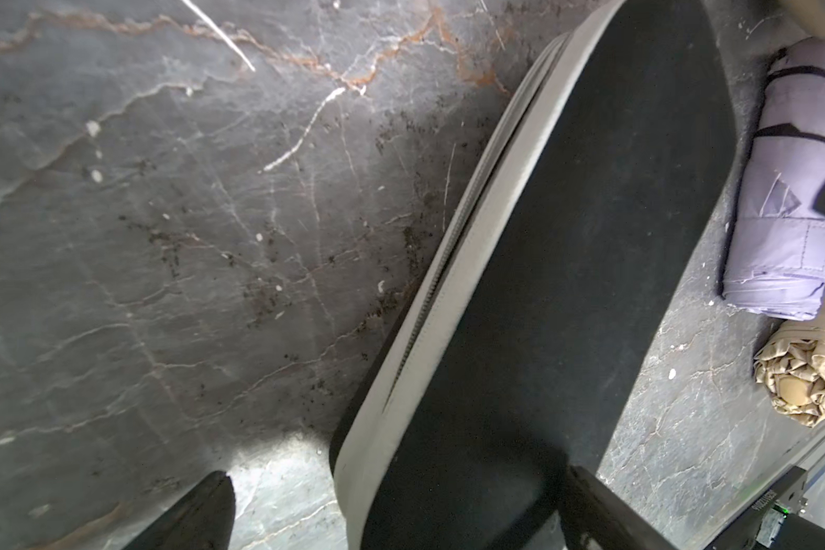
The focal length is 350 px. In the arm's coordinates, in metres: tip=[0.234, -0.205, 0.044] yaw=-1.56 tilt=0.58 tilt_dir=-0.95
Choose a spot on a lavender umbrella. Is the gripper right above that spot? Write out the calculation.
Lavender umbrella: pixel (793, 212)
Going straight down, the gripper lands at: (397, 494)
Error right in the picture ≈ 0.266 m
Error up in the picture ≈ 0.077 m
Picture right, in the arm's axes = (cos(yaw), sin(yaw)) = (cos(-1.56), sin(-1.56)) = (0.011, -1.000)
Picture up, in the arm's axes = (-sin(yaw), cos(yaw)) = (1.000, 0.011)
Move = error right × picture right + error up × picture up = 0.266 × (0.011, -1.000) + 0.077 × (1.000, 0.011) = (0.080, -0.265) m
Target = tip + move = (0.234, -0.205) + (0.080, -0.265) = (0.314, -0.470) m
Length of the move = √(0.080² + (-0.265)²) = 0.277 m
Lined up (within 0.02 m)? 0.277 ≥ 0.02, so no
